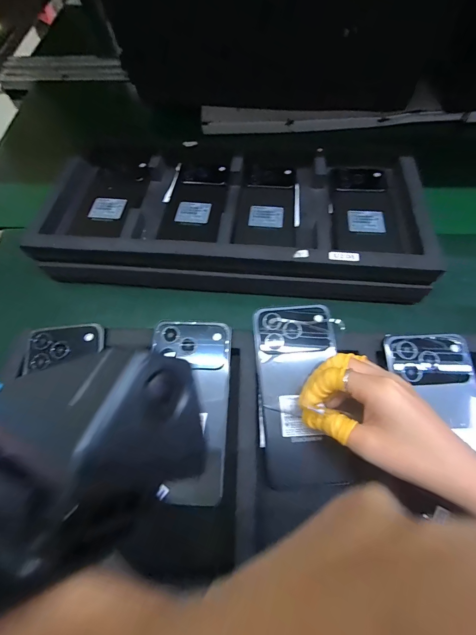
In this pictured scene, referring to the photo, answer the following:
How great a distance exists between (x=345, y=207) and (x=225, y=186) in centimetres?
16.4

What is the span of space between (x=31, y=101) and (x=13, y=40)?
0.276 m

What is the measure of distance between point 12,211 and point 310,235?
565 mm

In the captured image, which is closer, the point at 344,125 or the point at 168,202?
the point at 168,202

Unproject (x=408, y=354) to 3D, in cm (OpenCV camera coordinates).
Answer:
(16.0, 3.5, 28.2)

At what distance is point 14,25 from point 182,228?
827mm

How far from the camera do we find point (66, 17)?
75.1cm

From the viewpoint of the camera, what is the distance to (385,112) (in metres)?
0.541

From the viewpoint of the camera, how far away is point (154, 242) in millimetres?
360

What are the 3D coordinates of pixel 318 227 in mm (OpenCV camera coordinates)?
(102, -114, 381)

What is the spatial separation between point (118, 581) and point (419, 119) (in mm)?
720

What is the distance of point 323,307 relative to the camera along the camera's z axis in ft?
0.980

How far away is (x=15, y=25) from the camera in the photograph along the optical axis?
28.54 inches

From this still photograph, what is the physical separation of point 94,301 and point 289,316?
0.929ft

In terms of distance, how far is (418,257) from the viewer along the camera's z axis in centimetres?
33.0

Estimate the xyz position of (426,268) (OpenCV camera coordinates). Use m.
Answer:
(0.203, -0.053, 0.324)

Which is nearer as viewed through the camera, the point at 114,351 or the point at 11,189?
the point at 114,351

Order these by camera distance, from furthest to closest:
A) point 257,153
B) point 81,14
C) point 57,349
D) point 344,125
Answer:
point 81,14
point 344,125
point 257,153
point 57,349

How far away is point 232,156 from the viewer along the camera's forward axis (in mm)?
424

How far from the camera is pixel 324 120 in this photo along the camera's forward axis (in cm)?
54.6

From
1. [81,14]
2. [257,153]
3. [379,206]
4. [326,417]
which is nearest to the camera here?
[326,417]

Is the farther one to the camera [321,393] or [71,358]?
[71,358]

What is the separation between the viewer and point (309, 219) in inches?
15.42
